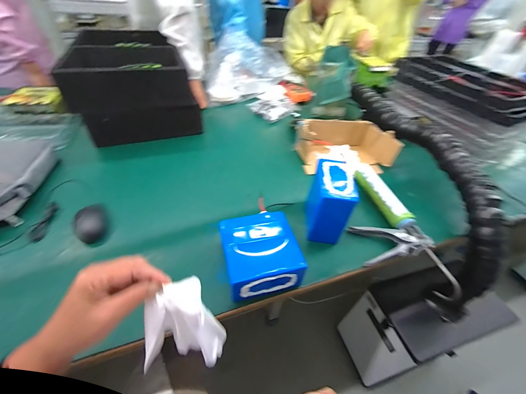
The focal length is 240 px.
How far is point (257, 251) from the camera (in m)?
0.45
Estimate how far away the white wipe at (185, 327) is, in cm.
29.9
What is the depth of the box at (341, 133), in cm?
83.1
